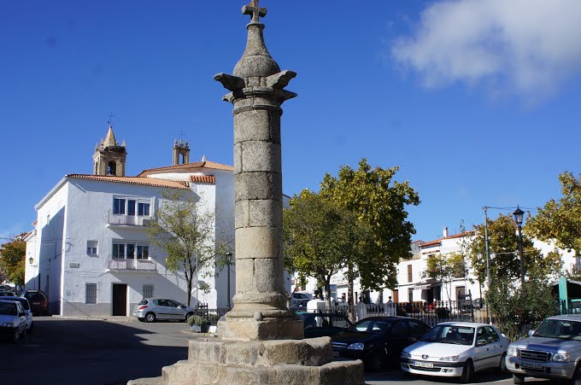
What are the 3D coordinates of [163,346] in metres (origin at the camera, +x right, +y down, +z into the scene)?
(-4.44, 5.38, 22.38)

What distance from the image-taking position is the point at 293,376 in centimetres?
929

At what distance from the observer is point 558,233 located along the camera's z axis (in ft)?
89.3

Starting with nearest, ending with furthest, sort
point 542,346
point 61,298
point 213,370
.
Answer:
point 213,370 < point 542,346 < point 61,298

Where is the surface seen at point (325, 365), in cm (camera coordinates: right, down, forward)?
(52, 262, 968)

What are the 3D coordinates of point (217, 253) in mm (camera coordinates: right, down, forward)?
(-4624, 3841, 40749)

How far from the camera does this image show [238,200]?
11.0 m

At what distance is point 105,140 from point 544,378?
167 feet

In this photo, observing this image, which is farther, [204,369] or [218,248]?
[218,248]

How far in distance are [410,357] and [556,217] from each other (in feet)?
49.6

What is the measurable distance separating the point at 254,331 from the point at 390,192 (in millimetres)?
27467

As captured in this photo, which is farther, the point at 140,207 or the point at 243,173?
the point at 140,207

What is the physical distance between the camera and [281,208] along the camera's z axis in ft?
36.3

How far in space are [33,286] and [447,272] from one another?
3637 centimetres

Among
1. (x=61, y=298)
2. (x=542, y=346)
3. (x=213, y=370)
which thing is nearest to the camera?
(x=213, y=370)

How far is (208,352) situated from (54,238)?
41.2 meters

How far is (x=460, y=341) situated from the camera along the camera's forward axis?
51.1 ft

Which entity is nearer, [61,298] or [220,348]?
[220,348]

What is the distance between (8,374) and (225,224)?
33578 mm

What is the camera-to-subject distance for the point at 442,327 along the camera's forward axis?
1617 cm

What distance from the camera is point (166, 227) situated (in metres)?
43.1

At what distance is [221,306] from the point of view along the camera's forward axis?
4646 cm

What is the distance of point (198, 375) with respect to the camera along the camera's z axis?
9674 millimetres
